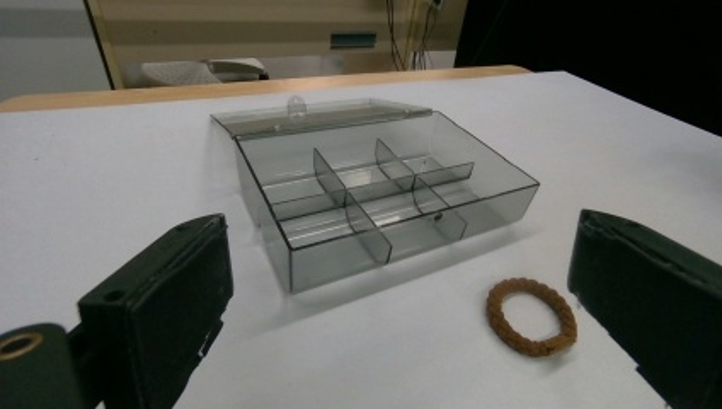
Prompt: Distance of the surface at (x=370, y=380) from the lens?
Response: ~17.8 cm.

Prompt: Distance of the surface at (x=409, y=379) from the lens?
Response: ~18.1 cm.

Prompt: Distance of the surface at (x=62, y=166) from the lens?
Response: ~28.5 cm.

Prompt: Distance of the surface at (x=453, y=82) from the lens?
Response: ~54.2 cm.

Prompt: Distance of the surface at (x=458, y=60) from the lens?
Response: ~160.6 cm.

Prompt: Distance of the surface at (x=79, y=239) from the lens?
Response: ~22.8 cm.

